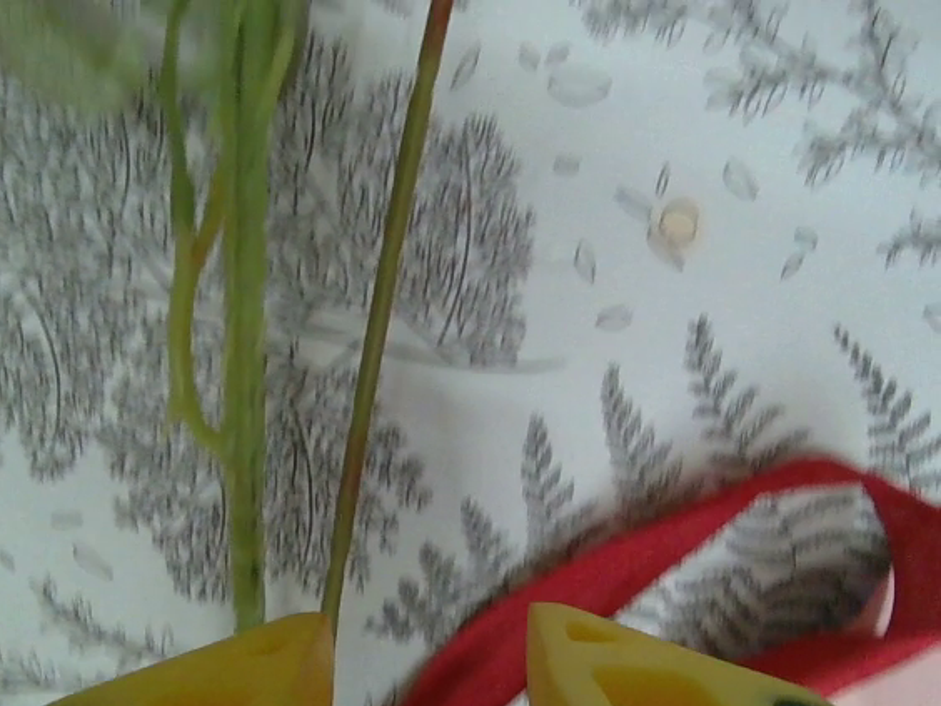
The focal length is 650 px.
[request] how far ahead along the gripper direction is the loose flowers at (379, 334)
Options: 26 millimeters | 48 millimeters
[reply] 48 millimeters
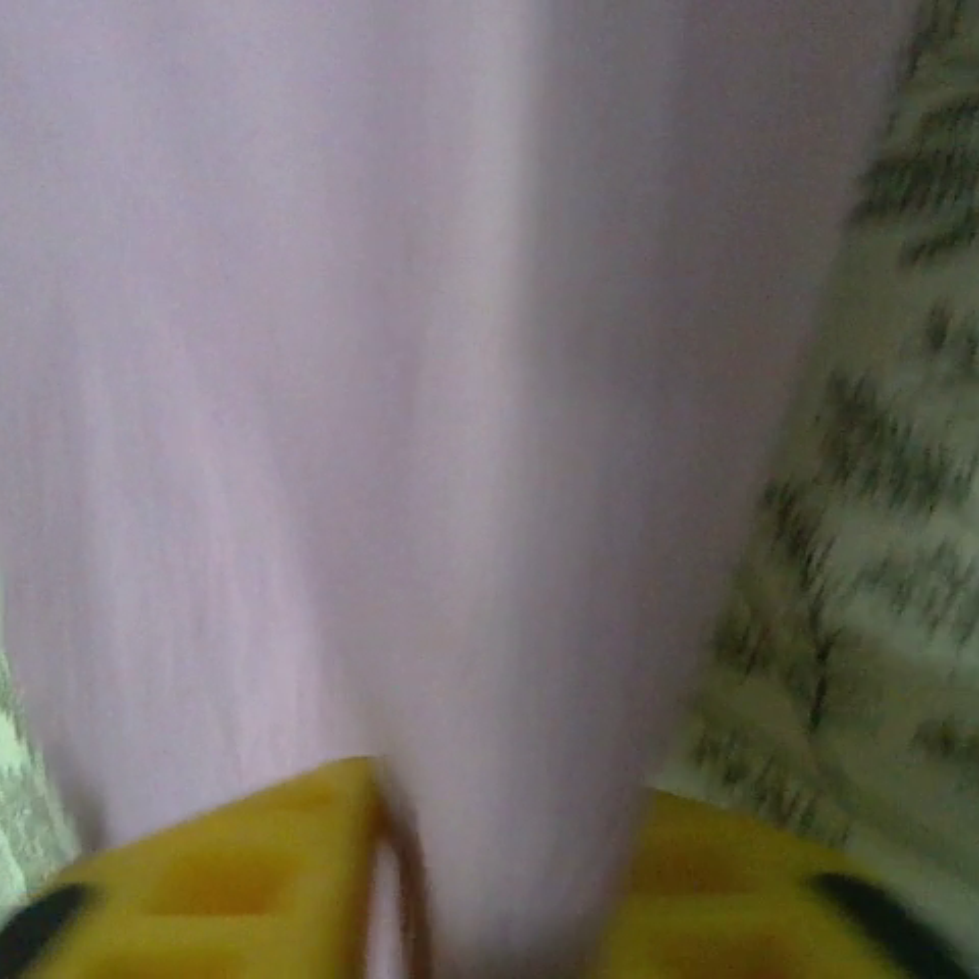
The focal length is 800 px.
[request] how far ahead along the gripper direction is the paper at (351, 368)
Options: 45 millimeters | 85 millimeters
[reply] 45 millimeters
